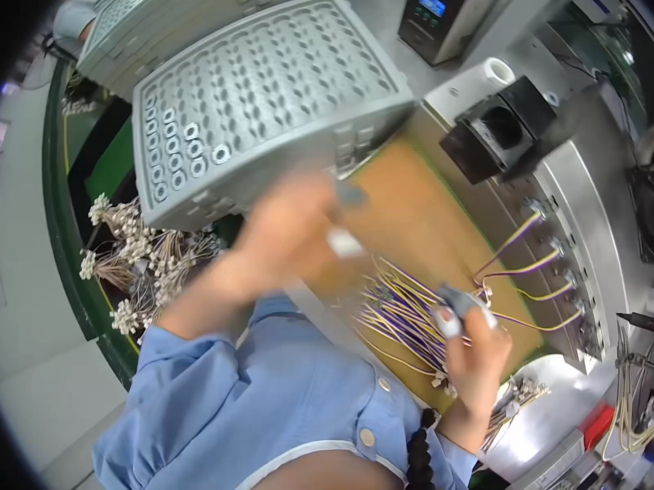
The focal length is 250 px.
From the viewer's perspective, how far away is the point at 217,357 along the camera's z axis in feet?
0.655

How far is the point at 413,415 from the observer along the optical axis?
223mm

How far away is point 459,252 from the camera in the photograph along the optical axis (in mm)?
328

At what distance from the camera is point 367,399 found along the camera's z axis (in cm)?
19.7

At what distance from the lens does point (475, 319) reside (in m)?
0.173

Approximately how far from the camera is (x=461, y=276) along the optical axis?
332 mm

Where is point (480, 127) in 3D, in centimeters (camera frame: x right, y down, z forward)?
(15.6, -12.6, 20.4)

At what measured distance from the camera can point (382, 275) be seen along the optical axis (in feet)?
1.089

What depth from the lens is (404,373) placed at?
343mm

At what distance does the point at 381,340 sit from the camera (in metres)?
0.339

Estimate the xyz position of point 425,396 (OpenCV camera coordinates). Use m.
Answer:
(0.164, 0.261, 0.347)
